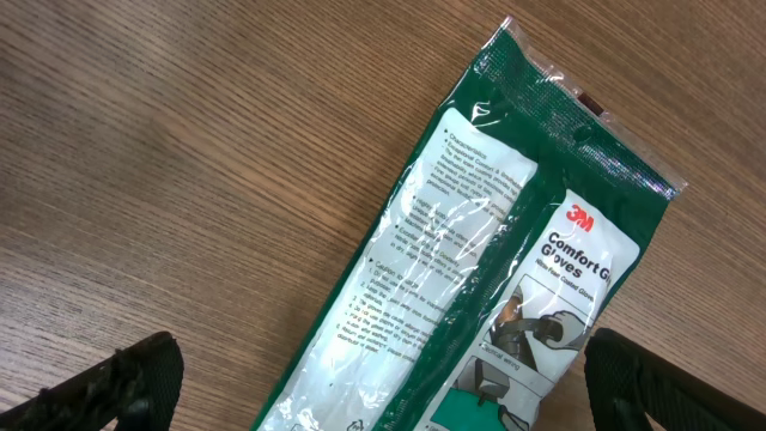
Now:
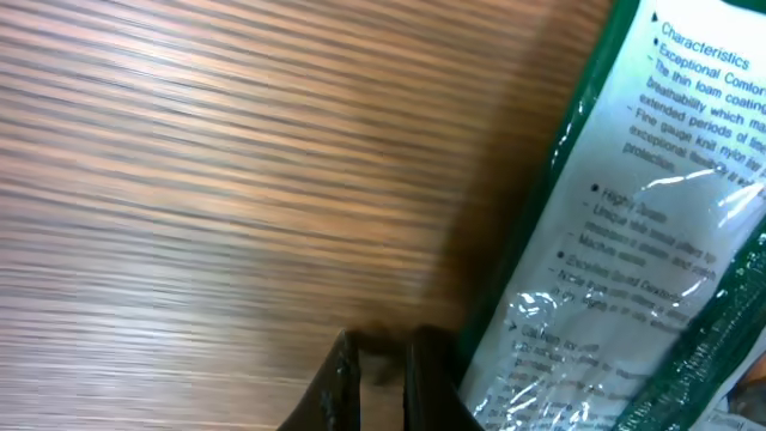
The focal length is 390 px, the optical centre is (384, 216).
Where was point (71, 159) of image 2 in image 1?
[301, 194]
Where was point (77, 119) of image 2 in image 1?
[312, 179]
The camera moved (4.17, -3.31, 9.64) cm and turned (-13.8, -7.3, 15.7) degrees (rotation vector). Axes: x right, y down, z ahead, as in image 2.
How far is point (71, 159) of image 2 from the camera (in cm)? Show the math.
Same point in image 1: (301, 194)
Lens distortion: small
Corrected for the turn = (301, 194) rotated by (13.8, 7.3, -15.7) degrees = (333, 116)
Parallax in x = 333 - 71 = 262 px
Pixels from centre = 333 - 384 = -51 px
Depth = (focal length * move right - pixels from centre * move ahead) / parallax = (390 * 4.17 - (-51) * 9.64) / 262 = (1626.3 - (-491.64)) / 262 = 2117.94 / 262 = 8.1 cm
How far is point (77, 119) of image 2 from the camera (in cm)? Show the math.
Same point in image 1: (312, 179)
Lens distortion: small
Corrected for the turn = (312, 179) rotated by (13.8, 7.3, -15.7) degrees = (339, 98)
Parallax in x = 339 - 77 = 262 px
Pixels from centre = 339 - 384 = -45 px
Depth = (focal length * move right - pixels from centre * move ahead) / parallax = (390 * 4.17 - (-45) * 9.64) / 262 = (1626.3 - (-433.8)) / 262 = 2060.1 / 262 = 7.9 cm
